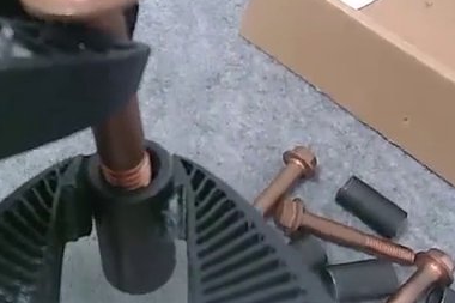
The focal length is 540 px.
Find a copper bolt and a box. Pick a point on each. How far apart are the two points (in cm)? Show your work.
Copper bolt: pixel (293, 217), depth ≈ 28.5 cm
Box: pixel (429, 61), depth ≈ 28.0 cm
Offset across the image ≈ 10.7 cm
Depth offset = 28.5 - 28.0 = 0.5 cm
Total distance = √(offset across the image² + depth offset²) = √(10.7² + 0.5²) = 10.7 cm
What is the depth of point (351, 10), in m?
0.295
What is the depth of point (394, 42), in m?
0.284
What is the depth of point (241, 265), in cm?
9.3
